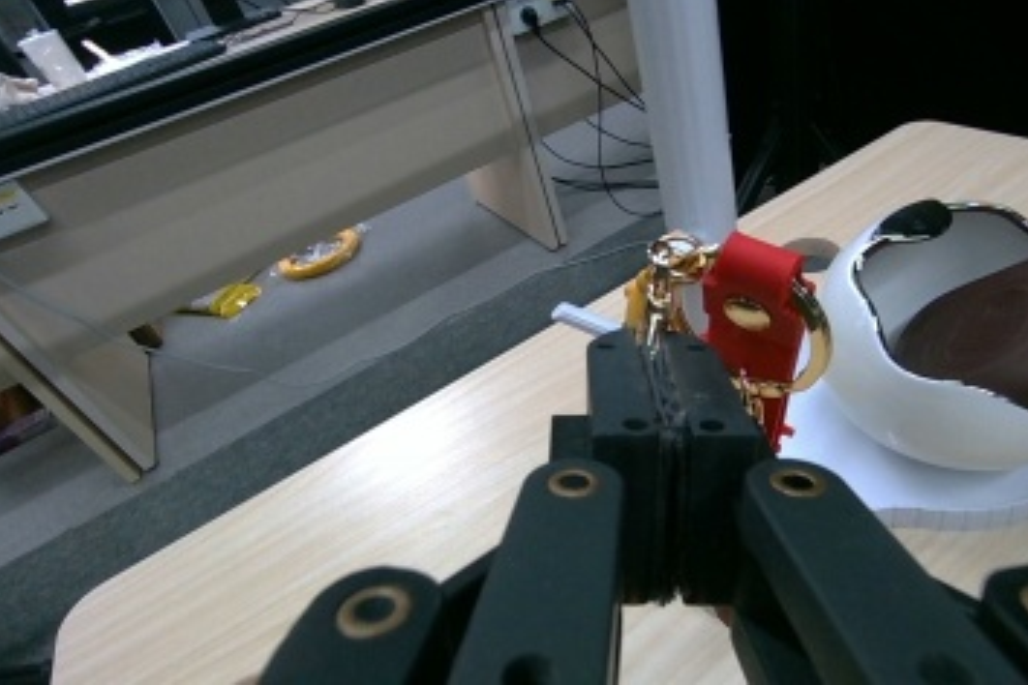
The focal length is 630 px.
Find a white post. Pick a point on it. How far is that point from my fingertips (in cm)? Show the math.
Where the fingertips would meet: at (648, 379), depth: about 11.4 cm
White post: at (683, 105), depth: about 16.3 cm
Ahead = object depth - fingertip depth = 16.3 - 11.4 = 4.9 cm
Right of the fingertips: about 1.3 cm
Down from the fingertips: about -6.7 cm
Distance = sqrt(ahead^2 + right^2 + down^2) = sqrt(4.9^2 + 1.3^2 + (-6.7)^2) = 8.4 cm
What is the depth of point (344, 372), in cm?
163.5
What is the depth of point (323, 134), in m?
1.385
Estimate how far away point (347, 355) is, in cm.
169.4
